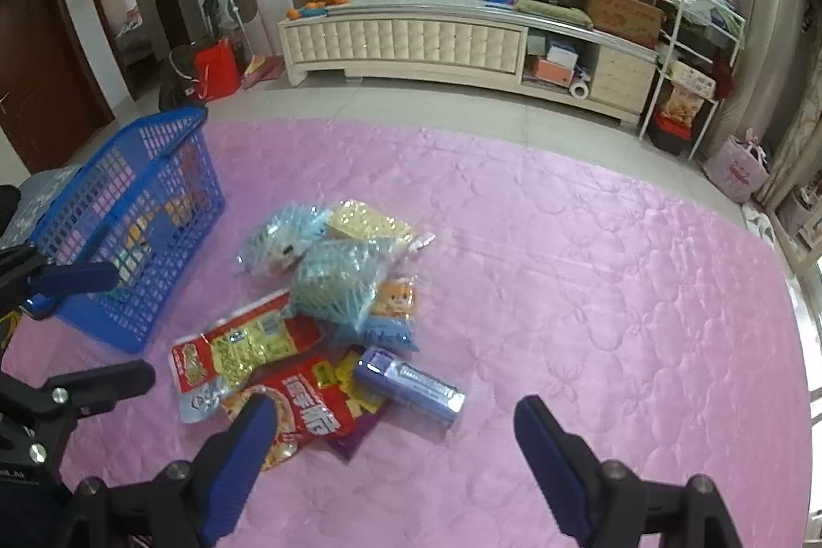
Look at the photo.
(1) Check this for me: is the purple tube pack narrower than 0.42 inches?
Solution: No
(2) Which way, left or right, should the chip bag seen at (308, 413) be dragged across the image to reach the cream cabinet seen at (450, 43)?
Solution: Right
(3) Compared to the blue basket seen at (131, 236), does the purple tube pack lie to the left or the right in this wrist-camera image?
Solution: Right
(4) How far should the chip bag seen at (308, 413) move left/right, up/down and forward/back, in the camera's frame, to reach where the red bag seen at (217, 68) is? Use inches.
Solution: Left by 35.2 inches, then up by 51.9 inches, then forward by 44.5 inches
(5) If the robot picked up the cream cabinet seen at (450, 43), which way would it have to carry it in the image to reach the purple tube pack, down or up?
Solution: Down
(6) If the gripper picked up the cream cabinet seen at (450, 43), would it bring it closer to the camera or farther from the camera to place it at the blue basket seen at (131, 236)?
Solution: Closer
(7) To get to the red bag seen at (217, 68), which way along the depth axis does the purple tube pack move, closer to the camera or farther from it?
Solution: Farther
